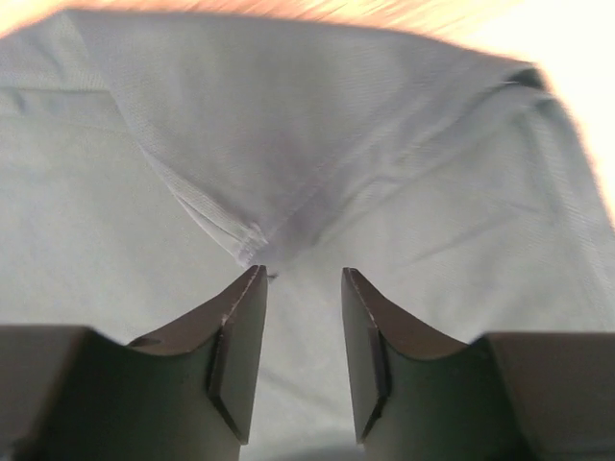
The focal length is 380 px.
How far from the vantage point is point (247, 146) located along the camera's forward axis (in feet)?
0.574

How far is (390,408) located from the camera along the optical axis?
0.064 m

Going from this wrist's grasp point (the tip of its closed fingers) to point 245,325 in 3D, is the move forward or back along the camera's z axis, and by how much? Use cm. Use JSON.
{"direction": "back", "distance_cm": 4.8}

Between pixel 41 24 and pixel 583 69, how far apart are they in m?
0.227

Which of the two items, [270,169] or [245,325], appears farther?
[270,169]

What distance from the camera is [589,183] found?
0.518 ft

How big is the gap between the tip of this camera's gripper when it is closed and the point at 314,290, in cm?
5.4

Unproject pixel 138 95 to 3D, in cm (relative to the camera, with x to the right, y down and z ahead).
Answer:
(-7.9, -6.2, 17.3)

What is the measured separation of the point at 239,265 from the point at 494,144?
0.135m

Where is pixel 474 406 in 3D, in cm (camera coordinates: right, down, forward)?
(1.7, 1.9, 3.9)

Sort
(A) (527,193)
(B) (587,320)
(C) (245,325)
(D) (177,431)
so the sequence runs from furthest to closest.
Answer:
1. (B) (587,320)
2. (A) (527,193)
3. (C) (245,325)
4. (D) (177,431)

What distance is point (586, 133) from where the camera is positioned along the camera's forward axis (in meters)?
0.151

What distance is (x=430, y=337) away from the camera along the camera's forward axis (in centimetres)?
7.8

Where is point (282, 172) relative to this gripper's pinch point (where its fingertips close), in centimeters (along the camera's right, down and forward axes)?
(-0.9, -4.5, 2.8)

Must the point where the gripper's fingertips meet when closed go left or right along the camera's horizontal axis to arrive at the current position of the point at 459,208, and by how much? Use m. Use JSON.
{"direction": "right", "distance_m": 0.072}

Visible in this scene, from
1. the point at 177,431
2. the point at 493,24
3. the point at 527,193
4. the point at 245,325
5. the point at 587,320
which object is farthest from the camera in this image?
the point at 587,320

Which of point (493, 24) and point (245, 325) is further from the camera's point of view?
point (493, 24)

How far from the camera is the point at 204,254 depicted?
7.98 inches

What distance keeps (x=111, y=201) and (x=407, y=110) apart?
15.5 cm

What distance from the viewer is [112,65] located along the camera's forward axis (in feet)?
0.554

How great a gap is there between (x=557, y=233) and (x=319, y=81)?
126 mm

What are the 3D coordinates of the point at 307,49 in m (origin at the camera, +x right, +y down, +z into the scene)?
(-0.001, -0.074, 0.154)

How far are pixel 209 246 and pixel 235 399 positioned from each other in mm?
118

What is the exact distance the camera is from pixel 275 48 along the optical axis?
156 mm

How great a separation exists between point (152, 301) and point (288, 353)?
0.087 meters

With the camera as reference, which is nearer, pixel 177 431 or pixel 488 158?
pixel 177 431

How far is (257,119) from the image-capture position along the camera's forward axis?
16.9cm
